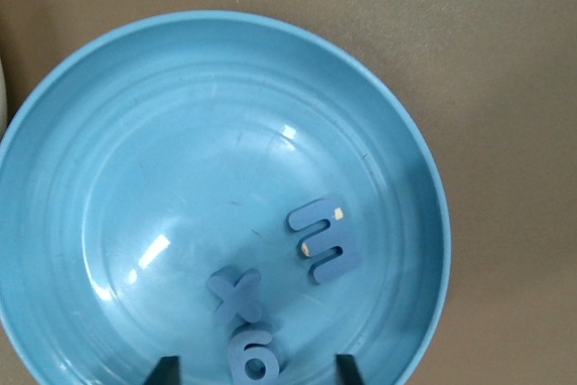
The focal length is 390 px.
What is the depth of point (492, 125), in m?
0.179
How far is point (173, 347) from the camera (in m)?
0.196
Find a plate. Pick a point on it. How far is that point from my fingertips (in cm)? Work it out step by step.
Where the fingertips would meet: at (256, 371), depth ≈ 16.4 cm
Plate: at (79, 187), depth ≈ 18.0 cm
Forward = object depth − fingertip depth = 18.0 − 16.4 = 1.6 cm
Right of the fingertips ≈ -8.4 cm
Down from the fingertips ≈ -7.9 cm
Total distance = √(forward² + right² + down²) = √(1.6² + (-8.4)² + (-7.9)²) = 11.6 cm
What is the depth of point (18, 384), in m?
0.207
